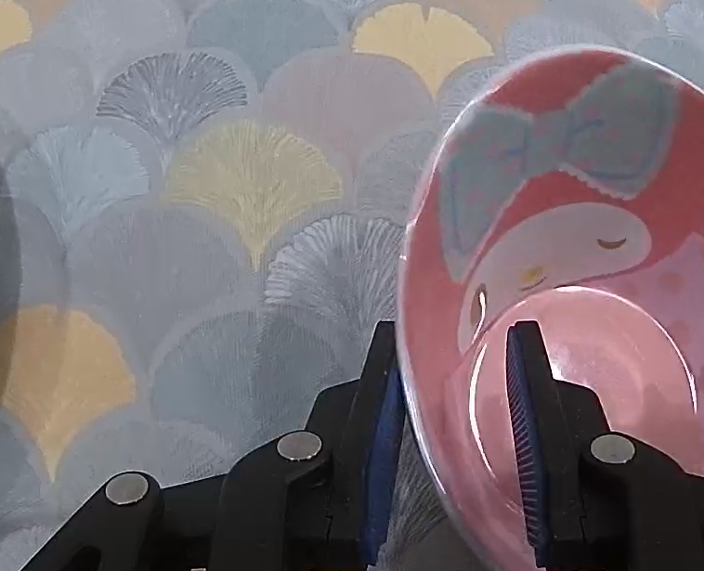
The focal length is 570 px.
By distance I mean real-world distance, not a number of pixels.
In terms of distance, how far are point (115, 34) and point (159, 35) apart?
0.73 inches

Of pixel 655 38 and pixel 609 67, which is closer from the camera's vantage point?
pixel 609 67

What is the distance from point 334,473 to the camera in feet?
0.272

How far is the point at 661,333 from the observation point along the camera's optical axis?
0.556 feet

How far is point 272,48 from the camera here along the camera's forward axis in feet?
0.644

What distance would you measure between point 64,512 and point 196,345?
0.066 meters

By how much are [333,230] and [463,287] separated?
0.051 metres

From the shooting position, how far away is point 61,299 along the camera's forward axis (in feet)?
0.521

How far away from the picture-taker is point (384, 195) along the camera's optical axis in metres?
0.183

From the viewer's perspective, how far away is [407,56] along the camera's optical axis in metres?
0.203

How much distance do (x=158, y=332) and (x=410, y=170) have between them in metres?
0.097

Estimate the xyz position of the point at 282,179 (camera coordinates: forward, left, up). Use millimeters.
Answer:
(180, 23, 33)

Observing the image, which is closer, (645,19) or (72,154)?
(72,154)

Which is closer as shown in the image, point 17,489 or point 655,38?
point 17,489

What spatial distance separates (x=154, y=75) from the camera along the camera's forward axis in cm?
18.7

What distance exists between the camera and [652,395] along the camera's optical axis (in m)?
0.164

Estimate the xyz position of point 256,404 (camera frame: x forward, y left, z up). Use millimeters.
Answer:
(157, 27, -34)
